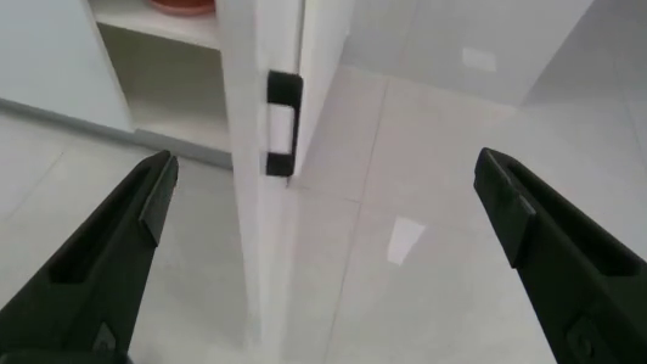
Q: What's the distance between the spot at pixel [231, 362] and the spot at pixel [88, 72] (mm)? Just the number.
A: 652
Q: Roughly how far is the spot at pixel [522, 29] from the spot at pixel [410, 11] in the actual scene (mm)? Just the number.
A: 289
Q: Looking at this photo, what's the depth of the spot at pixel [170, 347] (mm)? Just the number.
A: 757
